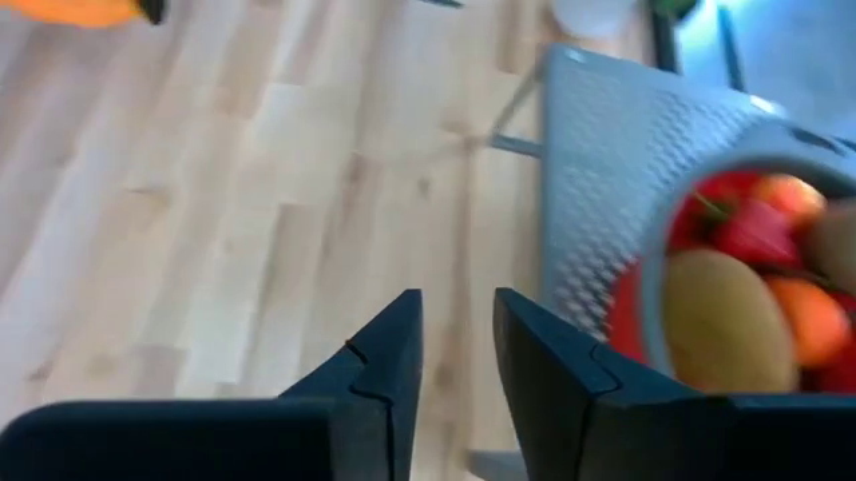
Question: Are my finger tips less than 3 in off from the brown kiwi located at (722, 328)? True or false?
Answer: false

